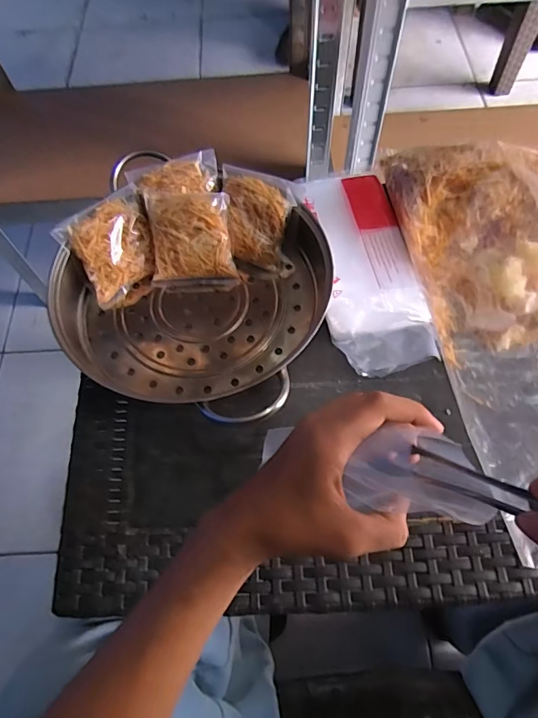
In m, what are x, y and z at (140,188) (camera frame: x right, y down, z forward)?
(-0.134, -0.178, 0.473)

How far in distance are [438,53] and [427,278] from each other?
133.1 centimetres

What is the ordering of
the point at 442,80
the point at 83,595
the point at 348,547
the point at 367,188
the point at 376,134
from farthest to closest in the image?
the point at 442,80, the point at 376,134, the point at 367,188, the point at 83,595, the point at 348,547

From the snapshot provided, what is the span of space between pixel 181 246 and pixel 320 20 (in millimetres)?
321

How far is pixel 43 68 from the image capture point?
52.76 inches

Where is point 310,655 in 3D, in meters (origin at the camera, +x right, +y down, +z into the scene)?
(0.064, 0.455, 0.696)

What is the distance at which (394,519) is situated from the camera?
0.916 ft

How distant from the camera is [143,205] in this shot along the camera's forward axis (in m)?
0.470

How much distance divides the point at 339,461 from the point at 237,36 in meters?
1.626

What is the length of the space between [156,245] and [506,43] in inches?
50.34

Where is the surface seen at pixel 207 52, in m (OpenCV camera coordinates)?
(-0.193, -0.961, 1.423)

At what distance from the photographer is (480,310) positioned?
1.472ft

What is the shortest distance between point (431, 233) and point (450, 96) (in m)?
1.114

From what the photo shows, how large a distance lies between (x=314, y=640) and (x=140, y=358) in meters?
0.543

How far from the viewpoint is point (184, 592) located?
0.271 m

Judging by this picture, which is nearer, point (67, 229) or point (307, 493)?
point (307, 493)

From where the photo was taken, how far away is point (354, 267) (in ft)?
1.519

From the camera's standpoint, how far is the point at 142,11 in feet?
4.989

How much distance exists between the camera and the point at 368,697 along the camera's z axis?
0.434 meters

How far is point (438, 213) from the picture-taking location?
1.528 ft

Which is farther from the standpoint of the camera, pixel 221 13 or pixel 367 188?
pixel 221 13

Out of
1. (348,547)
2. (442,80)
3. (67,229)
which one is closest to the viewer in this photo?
(348,547)

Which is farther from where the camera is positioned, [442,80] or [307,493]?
[442,80]
